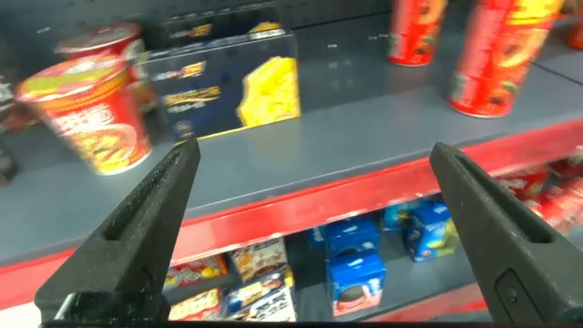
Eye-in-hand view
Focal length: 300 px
Measured in 3D, the distance from the spot at pixel [209, 161] to the spot at pixel [352, 169] is 16 cm.
The distance from the camera to the spot at pixel [124, 262] is 7 cm.
The spot at pixel [335, 150] is at a depth of 33 cm.
The direct distance between the spot at pixel [124, 262] and the spot at pixel [431, 203] works out to 66 cm.
From the look of it, the spot at pixel [231, 154] is 34 cm from the camera.
Between the spot at pixel [431, 203] and the spot at pixel [348, 119], the one more in the foreground is the spot at pixel [348, 119].
